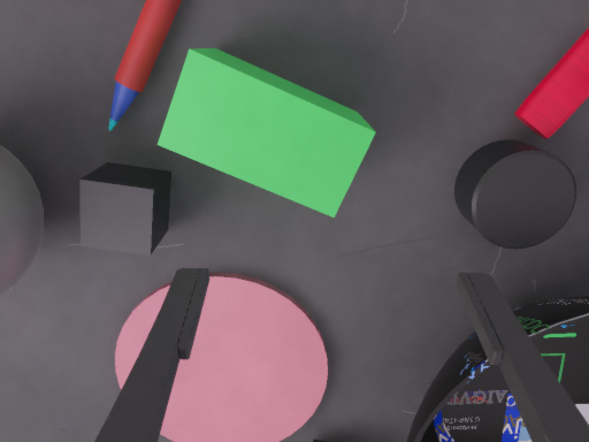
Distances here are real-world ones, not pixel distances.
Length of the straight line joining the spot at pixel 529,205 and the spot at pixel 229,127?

109 mm

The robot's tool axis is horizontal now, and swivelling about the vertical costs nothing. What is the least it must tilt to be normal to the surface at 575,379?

90°

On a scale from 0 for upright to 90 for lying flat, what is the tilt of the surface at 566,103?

90°

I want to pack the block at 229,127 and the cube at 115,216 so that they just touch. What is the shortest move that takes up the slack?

21 mm

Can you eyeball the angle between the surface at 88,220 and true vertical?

90°

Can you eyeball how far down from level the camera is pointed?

70°

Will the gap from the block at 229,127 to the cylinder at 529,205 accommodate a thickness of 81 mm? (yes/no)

no

